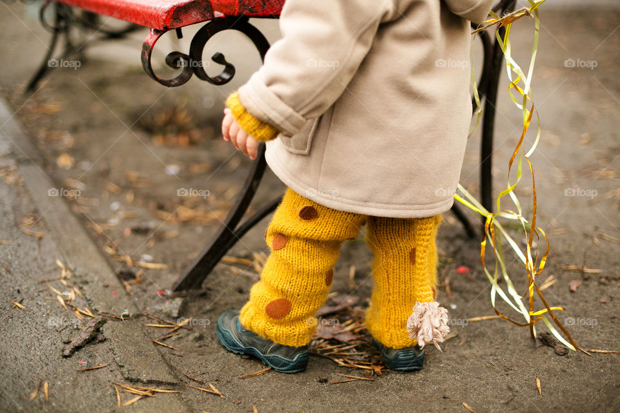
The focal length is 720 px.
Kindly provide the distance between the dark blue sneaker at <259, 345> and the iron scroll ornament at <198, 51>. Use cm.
41.2

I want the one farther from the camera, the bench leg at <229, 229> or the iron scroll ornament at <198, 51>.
bench leg

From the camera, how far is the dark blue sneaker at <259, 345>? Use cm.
100.4

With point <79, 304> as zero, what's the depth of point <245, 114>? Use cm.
-23.1

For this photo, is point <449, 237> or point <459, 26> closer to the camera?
point <459, 26>

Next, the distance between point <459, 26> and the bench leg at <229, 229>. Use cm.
46.7

